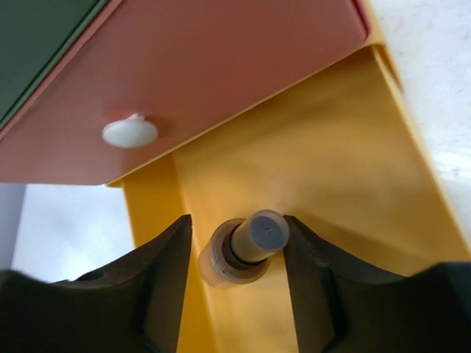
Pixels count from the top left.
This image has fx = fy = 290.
- the white knob located at (131, 132) camera range (cm): 12
- the white knob located at (131, 132) span (cm): 2
